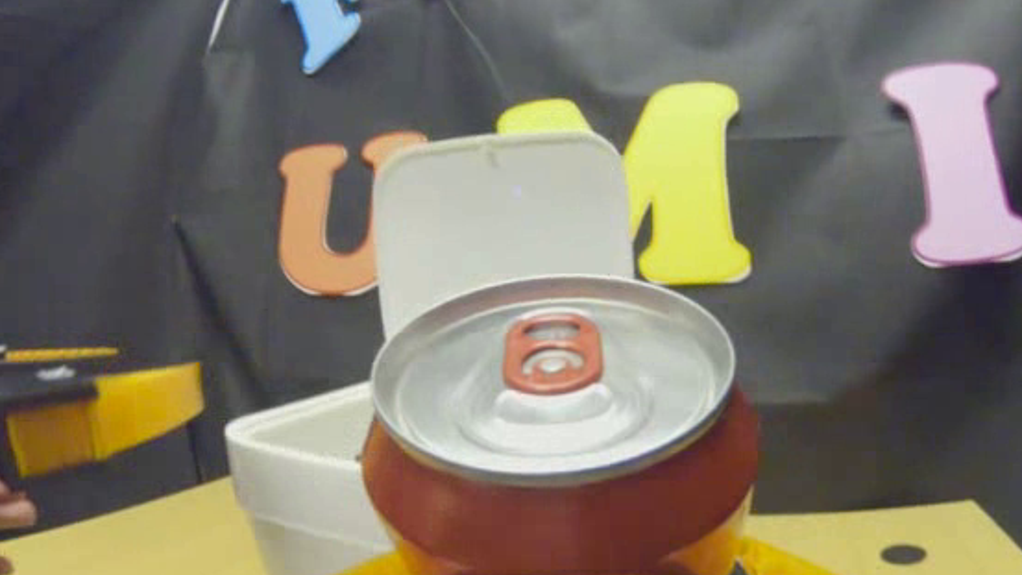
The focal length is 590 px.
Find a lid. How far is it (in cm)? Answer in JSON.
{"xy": [551, 381], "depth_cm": 9.0}
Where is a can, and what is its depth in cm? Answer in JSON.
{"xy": [559, 459], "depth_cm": 7.7}
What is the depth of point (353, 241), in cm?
91.8
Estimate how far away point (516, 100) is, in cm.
85.1
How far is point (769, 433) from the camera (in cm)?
70.1
